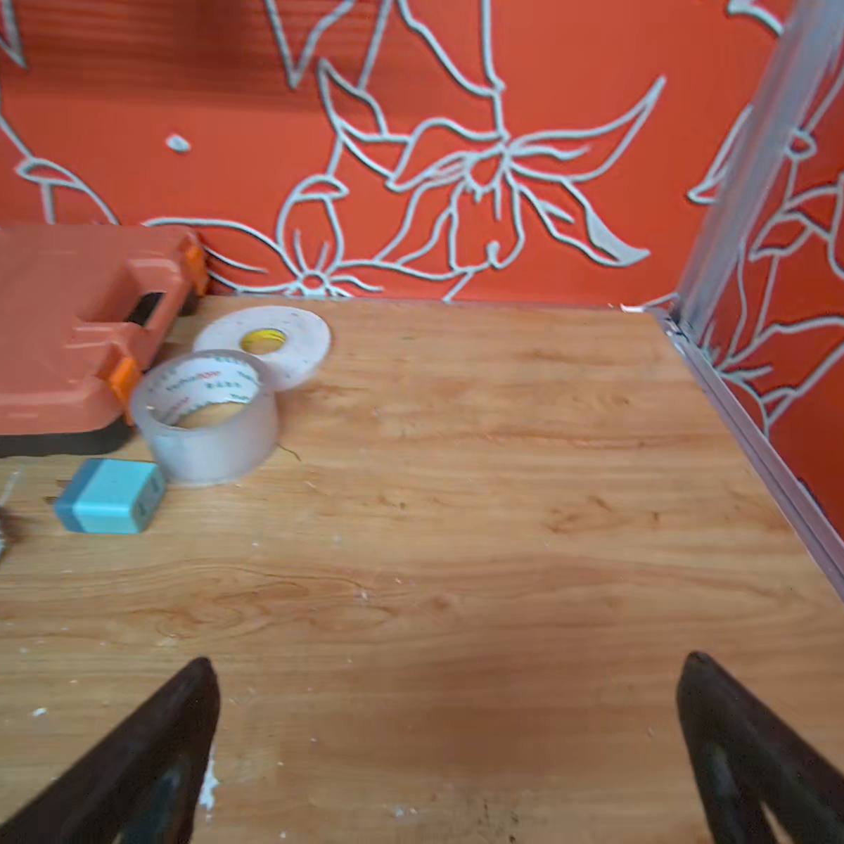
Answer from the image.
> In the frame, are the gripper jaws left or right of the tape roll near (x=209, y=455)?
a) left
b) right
b
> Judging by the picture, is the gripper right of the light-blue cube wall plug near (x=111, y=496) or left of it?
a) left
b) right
b
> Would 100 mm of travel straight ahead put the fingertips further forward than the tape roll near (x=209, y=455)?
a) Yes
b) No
b
